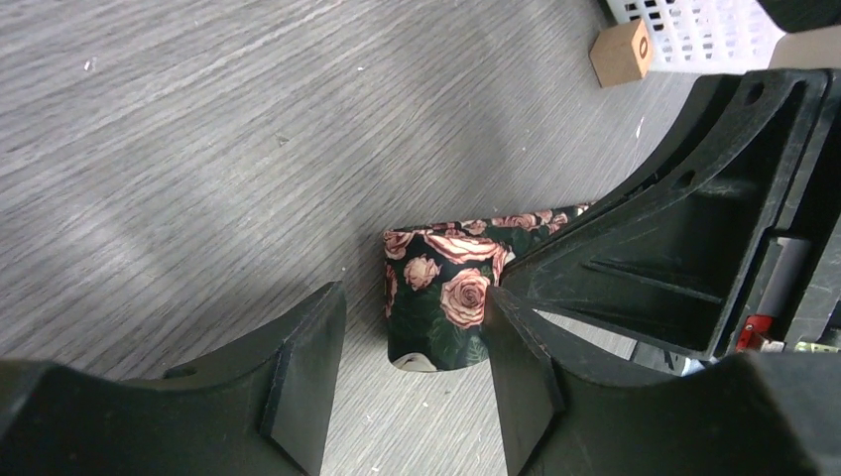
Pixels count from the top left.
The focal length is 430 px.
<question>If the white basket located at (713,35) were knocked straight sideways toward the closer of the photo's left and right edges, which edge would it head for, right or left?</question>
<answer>Right.</answer>
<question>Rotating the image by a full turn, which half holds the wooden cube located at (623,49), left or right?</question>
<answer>Right.</answer>
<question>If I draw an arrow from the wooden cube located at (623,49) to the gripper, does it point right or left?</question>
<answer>Left.</answer>
